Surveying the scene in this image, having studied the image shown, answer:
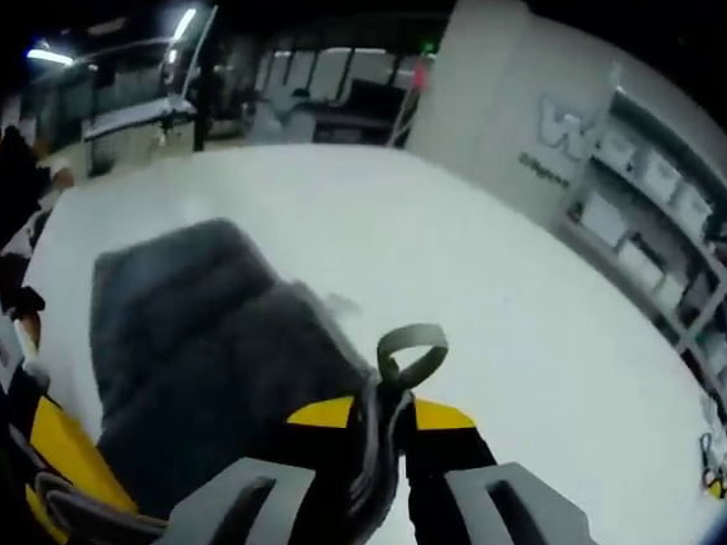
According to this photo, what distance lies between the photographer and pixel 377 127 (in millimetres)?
2320

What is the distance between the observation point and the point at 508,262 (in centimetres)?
43.0

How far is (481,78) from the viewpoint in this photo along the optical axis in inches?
69.73

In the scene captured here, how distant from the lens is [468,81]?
1859mm

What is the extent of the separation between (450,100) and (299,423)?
271.9 centimetres

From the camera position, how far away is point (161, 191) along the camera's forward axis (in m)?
0.343

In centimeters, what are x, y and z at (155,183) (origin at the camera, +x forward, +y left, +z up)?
(36.4, 38.7, 16.8)

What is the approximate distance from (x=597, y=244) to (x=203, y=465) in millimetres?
2155

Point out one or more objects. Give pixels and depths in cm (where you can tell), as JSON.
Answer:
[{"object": "person", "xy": [9, 179]}, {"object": "white table", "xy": [456, 267], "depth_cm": 36.5}]

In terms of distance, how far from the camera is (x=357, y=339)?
225mm

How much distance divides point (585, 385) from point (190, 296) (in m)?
0.437

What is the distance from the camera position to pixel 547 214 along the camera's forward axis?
1966 millimetres

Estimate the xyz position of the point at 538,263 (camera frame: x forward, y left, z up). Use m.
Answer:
(0.476, -0.367, 0.020)

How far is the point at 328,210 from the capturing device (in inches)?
15.88

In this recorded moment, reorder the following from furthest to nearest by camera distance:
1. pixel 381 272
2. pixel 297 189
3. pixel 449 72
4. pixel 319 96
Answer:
1. pixel 319 96
2. pixel 449 72
3. pixel 297 189
4. pixel 381 272

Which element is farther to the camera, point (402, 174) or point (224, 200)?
point (402, 174)

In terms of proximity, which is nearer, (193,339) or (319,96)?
(193,339)

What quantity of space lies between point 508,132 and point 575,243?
3.854ft
